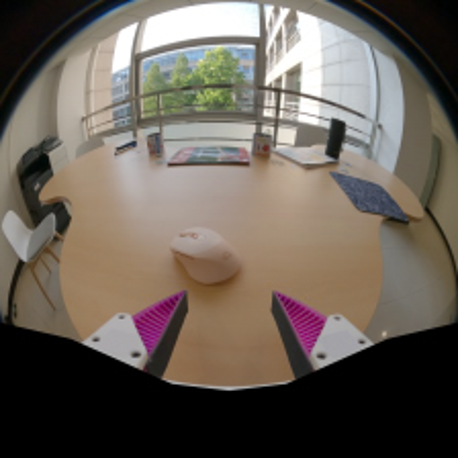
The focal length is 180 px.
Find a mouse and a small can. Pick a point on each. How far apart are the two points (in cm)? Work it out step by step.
Mouse: pixel (207, 258), depth ≈ 22.5 cm
Small can: pixel (260, 142), depth ≈ 57.9 cm
Difference across the image ≈ 37.3 cm
Depth difference = 57.9 − 22.5 = 35.4 cm
Total distance = √(difference across the image² + depth difference²) = √(37.3² + 35.4²) = 51.4 cm
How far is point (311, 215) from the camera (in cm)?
35.5
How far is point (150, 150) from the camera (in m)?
0.656
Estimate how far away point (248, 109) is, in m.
1.611
